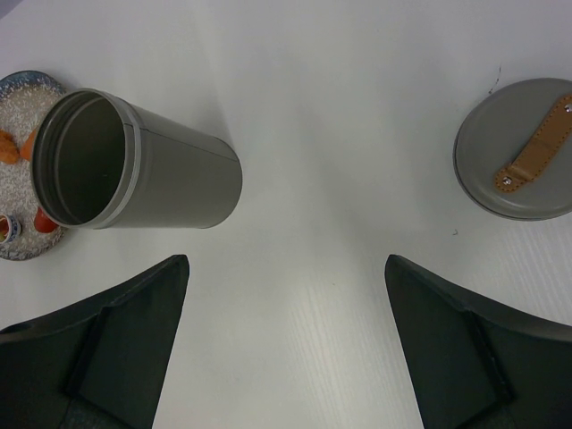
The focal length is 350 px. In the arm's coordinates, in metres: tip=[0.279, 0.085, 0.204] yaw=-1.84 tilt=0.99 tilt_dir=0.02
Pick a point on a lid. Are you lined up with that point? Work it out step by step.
Lid: at (495, 131)
Where the gripper would land, going straight down: (371, 250)
Gap right in the image ~ 0.102 m
Gap up in the image ~ 0.092 m
Image right, in the arm's axes = (cos(yaw), sin(yaw)) = (cos(-1.84), sin(-1.84)) = (-0.266, -0.964)
Image up, in the arm's axes = (-sin(yaw), cos(yaw)) = (0.964, -0.266)
Move = gap right * image right + gap up * image up = 0.102 * (-0.266, -0.964) + 0.092 * (0.964, -0.266) = (0.062, -0.123) m
Goal = tip + move = (0.279, 0.085) + (0.062, -0.123) = (0.341, -0.038) m
Distance to move = sqrt(0.062**2 + (-0.123)**2) = 0.138 m
Lined up (within 0.02 m)? 0.138 >= 0.02, so no
